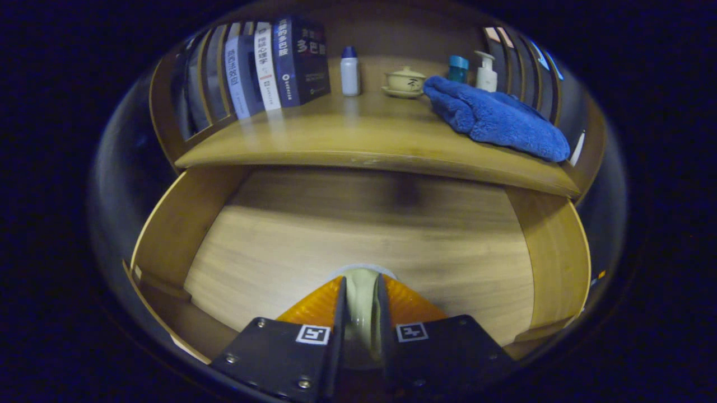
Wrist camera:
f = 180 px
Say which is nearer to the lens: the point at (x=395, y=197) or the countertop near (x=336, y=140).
The countertop near (x=336, y=140).
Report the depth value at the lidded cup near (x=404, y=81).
0.241 m.
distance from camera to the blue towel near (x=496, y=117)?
0.111 m.
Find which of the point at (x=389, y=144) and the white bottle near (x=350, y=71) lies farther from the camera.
The white bottle near (x=350, y=71).
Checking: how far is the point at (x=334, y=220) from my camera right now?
0.238 m.
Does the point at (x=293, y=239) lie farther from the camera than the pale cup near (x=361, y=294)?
Yes.
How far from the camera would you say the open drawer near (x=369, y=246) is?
0.210 m.
